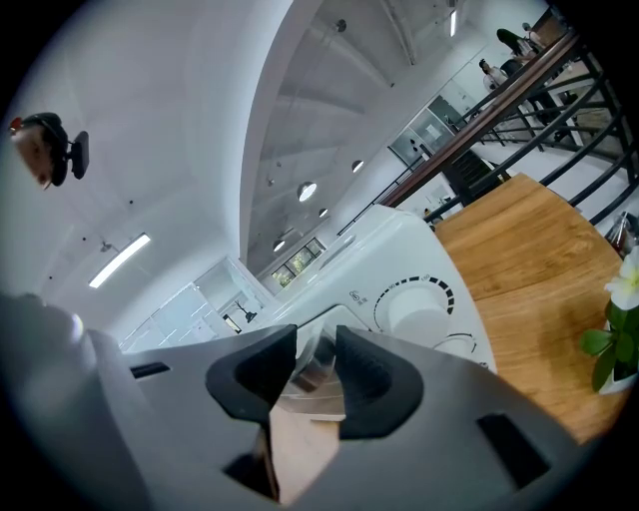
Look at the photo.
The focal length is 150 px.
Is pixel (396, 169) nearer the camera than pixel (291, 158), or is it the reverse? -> Pixel (291, 158) is in front.
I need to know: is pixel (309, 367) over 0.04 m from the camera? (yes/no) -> yes
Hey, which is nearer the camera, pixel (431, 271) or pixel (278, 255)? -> Pixel (431, 271), it seems.
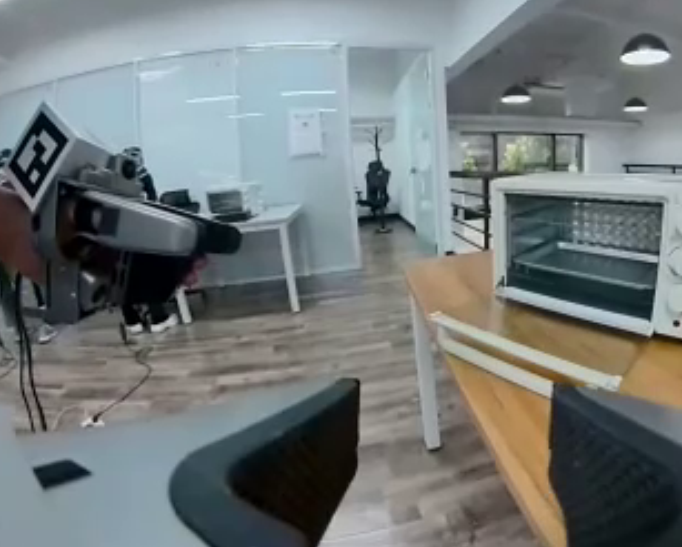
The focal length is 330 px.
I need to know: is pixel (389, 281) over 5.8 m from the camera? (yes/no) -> no
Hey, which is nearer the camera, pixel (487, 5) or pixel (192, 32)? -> Pixel (487, 5), it seems.
